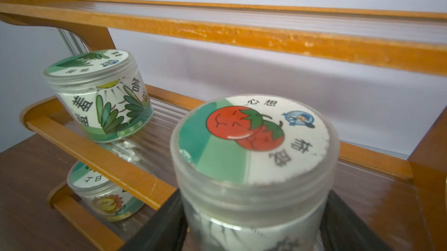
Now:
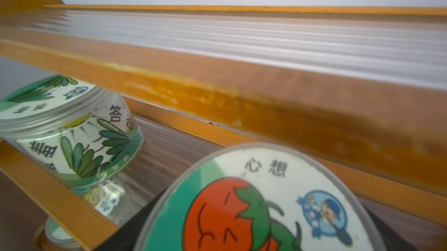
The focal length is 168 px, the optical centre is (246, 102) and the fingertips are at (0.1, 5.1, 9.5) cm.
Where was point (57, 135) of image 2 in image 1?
[94, 93]
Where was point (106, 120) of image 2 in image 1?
[129, 88]
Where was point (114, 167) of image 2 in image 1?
[130, 128]
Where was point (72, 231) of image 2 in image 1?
[102, 168]
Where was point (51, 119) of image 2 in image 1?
[92, 79]
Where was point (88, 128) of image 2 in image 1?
[116, 91]
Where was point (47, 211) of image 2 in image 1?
[78, 155]
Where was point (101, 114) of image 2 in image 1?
[126, 82]
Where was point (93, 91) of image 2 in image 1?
[122, 63]
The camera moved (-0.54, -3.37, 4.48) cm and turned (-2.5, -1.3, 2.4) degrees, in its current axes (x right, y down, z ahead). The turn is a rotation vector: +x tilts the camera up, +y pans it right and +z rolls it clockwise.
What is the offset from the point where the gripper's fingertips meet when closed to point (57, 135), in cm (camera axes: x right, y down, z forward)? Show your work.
In image 1: (94, 93)
Lens distortion: small
Without the rotation = (94, 93) rotated by (2.5, 1.3, -2.4) degrees = (100, 92)
Shift in x = 100 - 57 = 43 px
Pixels from centre = 100 - 246 = -146 px
Depth = (focal length × move right - pixels from centre × move ahead) / shift = (168 × (-0.54) - (-146) × 4.48) / 43 = (-90.72 - (-654.08)) / 43 = 563.36 / 43 = 13.1 cm
Right of the camera ≈ -14.8 cm
Down from the camera ≈ 2.4 cm
From the fingertips = (right, down, depth) - fingertips = (-14.8, 2.4, 13.1) - (0.1, 5.1, 9.5) = (-14.9, -2.7, 3.6) cm
Between the fingers? no
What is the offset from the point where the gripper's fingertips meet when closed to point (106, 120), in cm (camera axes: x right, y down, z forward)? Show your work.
In image 1: (129, 88)
Lens distortion: small
Without the rotation = (129, 88) rotated by (2.5, 1.3, -2.4) degrees = (134, 86)
Shift in y = 86 - 120 = -34 px
Pixels from centre = 86 - 102 = -16 px
Depth = (focal length × move down - pixels from centre × move ahead) / shift = (168 × (-3.37) - (-16) × 4.48) / (-34) = (-566.16 - (-71.68)) / (-34) = -494.48 / (-34) = 14.5 cm
Right of the camera ≈ -12.1 cm
Down from the camera ≈ 1.4 cm
From the fingertips = (right, down, depth) - fingertips = (-12.1, 1.4, 14.5) - (0.1, 5.1, 9.5) = (-12.2, -3.7, 5.0) cm
Between the fingers? no
